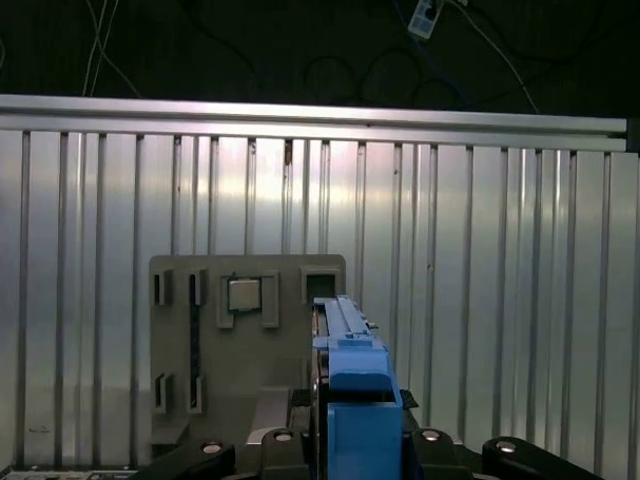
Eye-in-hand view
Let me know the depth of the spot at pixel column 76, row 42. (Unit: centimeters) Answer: The spot at pixel column 76, row 42 sits about 127.2 cm away.
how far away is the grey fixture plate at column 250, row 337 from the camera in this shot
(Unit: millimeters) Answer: That's 442 mm.
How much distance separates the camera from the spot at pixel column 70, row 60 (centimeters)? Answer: Around 127.0 cm.
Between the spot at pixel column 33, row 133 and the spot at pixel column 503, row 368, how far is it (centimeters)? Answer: About 57.3 cm, straight-line.
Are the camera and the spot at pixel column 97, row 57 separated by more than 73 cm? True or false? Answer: True.
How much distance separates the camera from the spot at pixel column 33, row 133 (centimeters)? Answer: 44.5 cm, roughly.
